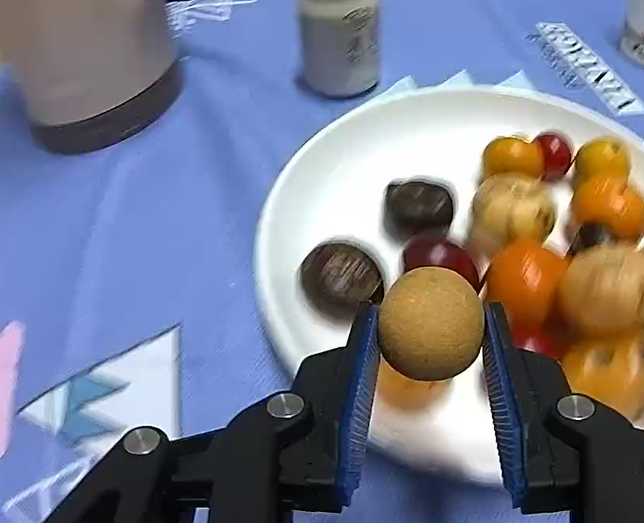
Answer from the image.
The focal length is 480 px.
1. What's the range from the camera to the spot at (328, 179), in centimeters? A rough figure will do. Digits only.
28
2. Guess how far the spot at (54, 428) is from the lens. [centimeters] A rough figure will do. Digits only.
22
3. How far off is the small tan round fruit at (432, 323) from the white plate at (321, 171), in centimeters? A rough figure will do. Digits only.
19
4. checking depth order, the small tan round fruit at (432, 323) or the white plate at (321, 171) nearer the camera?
small tan round fruit
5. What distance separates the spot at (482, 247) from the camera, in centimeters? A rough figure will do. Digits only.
25
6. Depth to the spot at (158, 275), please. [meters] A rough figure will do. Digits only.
0.28
